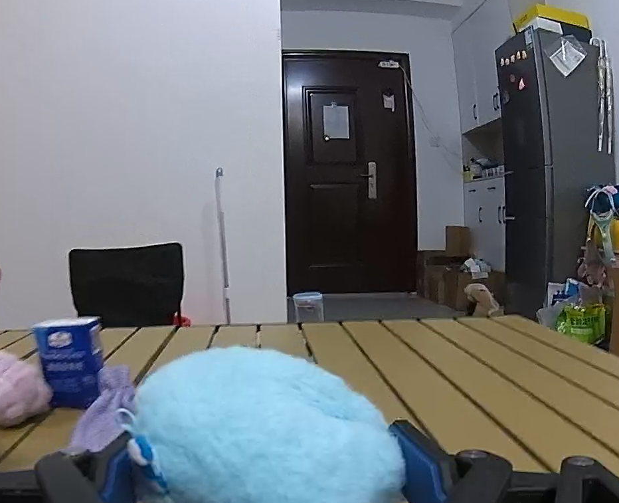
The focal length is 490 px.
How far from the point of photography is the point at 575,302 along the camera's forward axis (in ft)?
7.657

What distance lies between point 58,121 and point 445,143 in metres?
3.415

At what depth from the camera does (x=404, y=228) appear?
433.0 cm

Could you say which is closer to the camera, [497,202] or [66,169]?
[66,169]

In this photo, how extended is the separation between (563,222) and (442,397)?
252.8cm

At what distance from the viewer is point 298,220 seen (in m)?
4.243

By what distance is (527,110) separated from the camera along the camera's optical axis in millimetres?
2656

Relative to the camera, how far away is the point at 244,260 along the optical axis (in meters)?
1.898

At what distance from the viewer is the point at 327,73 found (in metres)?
4.221

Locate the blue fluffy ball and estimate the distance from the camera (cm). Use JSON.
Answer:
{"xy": [273, 444], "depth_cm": 10.2}

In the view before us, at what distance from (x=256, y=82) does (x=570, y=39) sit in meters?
1.992

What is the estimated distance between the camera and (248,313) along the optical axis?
6.256 feet

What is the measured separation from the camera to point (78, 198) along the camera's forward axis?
181.5 centimetres

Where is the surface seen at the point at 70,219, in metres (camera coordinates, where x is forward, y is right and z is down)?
(1.815, -0.948, -0.148)

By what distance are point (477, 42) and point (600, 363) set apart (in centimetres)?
394.4

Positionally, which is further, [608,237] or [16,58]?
[608,237]

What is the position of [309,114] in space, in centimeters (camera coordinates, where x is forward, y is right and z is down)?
(422.5, 1.4, -120.2)
